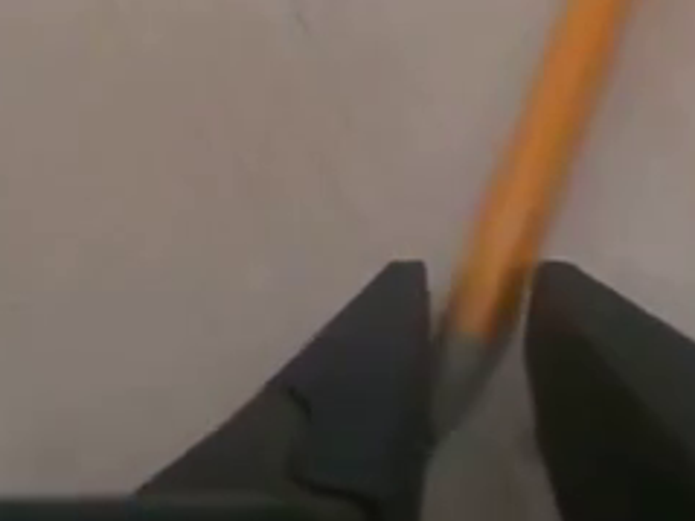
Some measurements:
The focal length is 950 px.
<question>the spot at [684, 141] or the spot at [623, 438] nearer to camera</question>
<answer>The spot at [623, 438]</answer>
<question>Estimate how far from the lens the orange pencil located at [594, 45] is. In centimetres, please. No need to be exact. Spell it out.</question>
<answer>Twelve centimetres</answer>
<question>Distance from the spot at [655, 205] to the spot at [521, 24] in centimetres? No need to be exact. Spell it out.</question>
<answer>Three centimetres</answer>
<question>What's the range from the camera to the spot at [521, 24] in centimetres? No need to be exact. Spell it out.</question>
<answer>Twelve centimetres</answer>
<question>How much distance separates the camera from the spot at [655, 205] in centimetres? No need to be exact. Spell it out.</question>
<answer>Twelve centimetres</answer>
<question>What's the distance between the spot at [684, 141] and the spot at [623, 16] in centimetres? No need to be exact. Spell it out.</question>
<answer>Two centimetres</answer>
